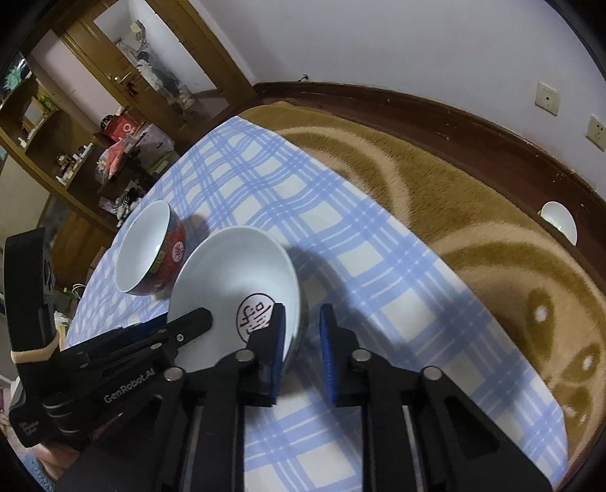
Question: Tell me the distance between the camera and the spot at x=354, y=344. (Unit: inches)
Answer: 3.5 inches

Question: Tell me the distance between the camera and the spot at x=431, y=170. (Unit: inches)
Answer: 7.0 inches

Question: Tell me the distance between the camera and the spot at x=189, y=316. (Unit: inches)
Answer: 6.0 inches

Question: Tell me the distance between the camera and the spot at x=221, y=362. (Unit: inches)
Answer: 2.9 inches

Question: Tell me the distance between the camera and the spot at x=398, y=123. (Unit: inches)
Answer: 33.5 inches

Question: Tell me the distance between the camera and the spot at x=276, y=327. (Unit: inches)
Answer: 3.9 inches

